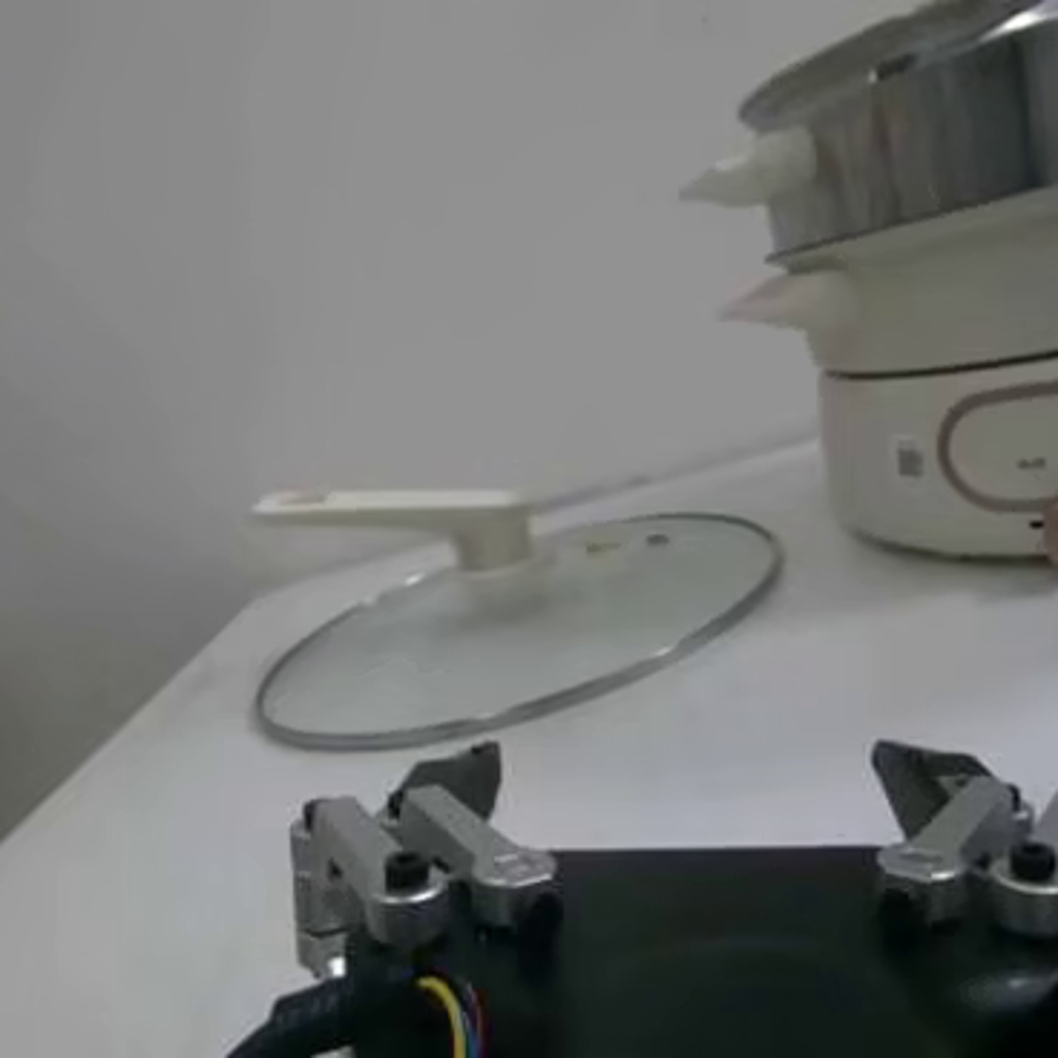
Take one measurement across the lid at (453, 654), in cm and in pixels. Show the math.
True size ≈ 27.1 cm
Opposite edges: (259, 716), (776, 552)
Size in pixels = √((776 − 259)² + (716 − 552)²) = 542 px
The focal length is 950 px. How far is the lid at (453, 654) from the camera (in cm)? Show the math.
Distance from the camera = focal length × true size ÷ size in pixels = 950 × 27.1 ÷ 542 = 47.5 cm
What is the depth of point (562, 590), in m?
0.51
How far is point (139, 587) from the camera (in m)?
0.75
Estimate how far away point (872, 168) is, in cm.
37.0
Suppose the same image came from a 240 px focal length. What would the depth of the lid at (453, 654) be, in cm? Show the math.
Distance from the camera = focal length × true size ÷ size in pixels = 240 × 27.1 ÷ 542 = 12.0 cm
